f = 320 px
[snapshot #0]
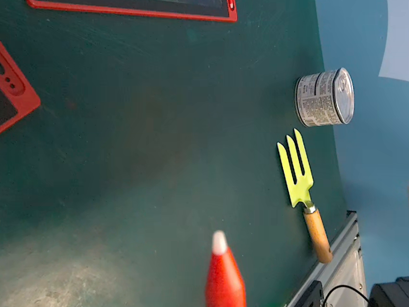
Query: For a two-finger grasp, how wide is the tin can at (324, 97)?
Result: roughly 3.4 in
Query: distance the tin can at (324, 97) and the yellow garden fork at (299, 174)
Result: roughly 4.2 in
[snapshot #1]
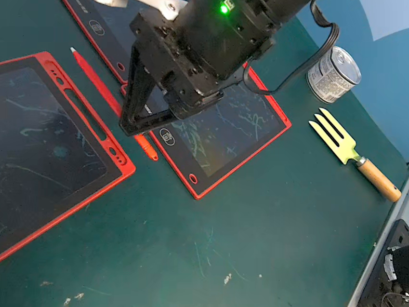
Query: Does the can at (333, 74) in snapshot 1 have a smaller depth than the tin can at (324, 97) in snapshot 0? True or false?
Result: false
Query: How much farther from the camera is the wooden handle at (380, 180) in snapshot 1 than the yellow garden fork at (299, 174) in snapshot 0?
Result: 2.8 in
